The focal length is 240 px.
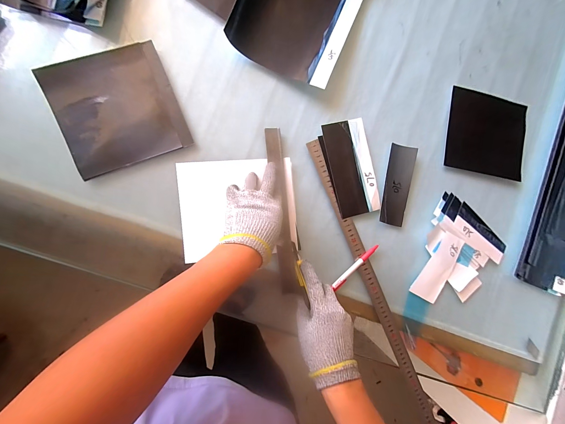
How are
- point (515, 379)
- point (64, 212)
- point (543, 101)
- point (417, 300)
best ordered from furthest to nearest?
point (515, 379) → point (543, 101) → point (417, 300) → point (64, 212)

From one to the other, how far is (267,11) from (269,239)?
0.411m

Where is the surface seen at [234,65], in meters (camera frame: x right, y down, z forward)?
(-0.084, -0.257, 0.422)

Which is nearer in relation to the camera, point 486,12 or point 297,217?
point 297,217

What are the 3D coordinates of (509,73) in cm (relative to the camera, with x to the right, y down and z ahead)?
(47.7, -29.1, 50.5)

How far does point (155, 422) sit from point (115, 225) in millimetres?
278

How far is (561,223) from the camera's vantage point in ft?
1.659

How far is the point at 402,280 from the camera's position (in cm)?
46.5

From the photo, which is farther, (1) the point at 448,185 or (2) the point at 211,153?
(1) the point at 448,185

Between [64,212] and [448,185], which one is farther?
[448,185]

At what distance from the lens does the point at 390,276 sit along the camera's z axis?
0.464m

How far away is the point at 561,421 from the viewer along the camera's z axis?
0.503 metres

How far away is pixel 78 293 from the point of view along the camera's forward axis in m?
1.005

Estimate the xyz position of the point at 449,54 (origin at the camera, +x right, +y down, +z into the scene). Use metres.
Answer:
(0.340, -0.320, 0.489)

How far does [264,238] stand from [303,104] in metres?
0.271

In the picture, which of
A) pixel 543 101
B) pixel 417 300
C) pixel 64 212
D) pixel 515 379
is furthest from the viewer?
pixel 515 379

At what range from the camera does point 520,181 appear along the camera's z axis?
0.504 m

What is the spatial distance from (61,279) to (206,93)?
109.3 cm

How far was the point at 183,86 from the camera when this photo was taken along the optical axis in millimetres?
410

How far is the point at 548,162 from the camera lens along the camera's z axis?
19.86 inches

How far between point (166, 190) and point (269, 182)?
172 mm

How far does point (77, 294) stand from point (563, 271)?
1.548 metres

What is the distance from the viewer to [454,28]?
49.3 cm
